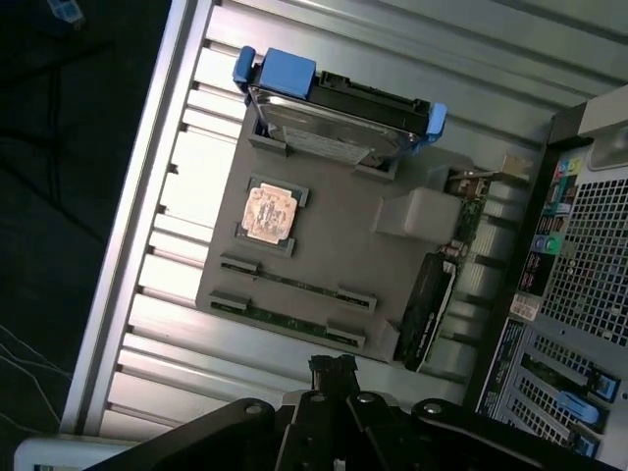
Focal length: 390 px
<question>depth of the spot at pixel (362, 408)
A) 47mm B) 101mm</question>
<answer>B)</answer>
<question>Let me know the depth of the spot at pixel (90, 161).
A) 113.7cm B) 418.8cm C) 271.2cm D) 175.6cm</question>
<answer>A)</answer>
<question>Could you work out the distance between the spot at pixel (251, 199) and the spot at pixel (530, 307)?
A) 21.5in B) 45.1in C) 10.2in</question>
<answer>C)</answer>
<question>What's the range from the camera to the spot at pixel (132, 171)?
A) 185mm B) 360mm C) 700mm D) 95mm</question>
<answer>B)</answer>
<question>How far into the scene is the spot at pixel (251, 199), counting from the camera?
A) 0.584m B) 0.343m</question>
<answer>B)</answer>
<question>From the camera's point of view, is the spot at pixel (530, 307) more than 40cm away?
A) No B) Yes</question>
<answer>A)</answer>
